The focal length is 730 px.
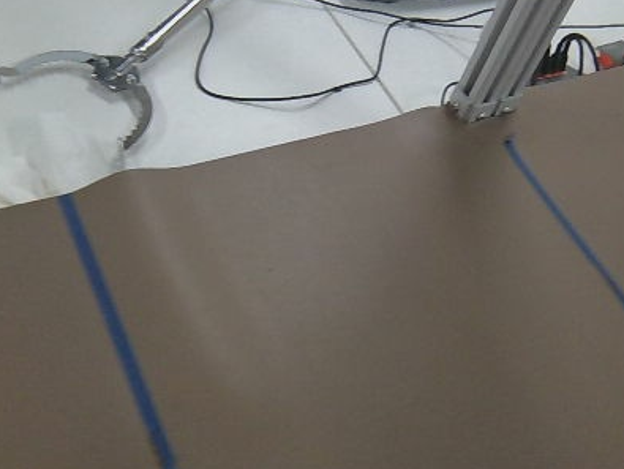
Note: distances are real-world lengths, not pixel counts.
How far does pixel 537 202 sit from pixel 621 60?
409 millimetres

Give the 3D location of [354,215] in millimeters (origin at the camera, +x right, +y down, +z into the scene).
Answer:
(36, -16, 622)

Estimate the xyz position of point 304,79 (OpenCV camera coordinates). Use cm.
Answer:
(-0.9, -17.9, 86.1)

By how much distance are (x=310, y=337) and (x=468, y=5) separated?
2.277ft

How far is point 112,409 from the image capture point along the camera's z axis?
46.6 centimetres

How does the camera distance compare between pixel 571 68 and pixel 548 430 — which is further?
pixel 571 68

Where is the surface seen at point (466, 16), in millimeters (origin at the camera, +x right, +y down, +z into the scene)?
(219, -307, 1041)

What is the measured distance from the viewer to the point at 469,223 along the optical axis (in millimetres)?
657

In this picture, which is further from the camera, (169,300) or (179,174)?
(179,174)

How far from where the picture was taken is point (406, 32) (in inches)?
38.33

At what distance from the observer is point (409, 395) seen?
535 millimetres

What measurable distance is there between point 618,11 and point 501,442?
2.630 ft

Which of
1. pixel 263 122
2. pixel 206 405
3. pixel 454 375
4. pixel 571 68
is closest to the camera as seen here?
pixel 206 405

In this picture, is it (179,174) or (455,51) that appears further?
(455,51)

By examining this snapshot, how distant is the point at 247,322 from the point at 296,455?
0.335 ft

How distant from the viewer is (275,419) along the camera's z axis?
0.494m

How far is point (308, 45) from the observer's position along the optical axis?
2.949 ft

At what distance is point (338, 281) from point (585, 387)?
222 millimetres

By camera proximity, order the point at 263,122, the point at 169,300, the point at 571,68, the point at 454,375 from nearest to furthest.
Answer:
the point at 169,300 → the point at 454,375 → the point at 263,122 → the point at 571,68

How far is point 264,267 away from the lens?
0.563m

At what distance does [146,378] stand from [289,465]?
110 millimetres

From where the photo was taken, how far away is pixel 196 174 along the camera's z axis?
595mm

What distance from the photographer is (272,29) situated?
0.896 meters
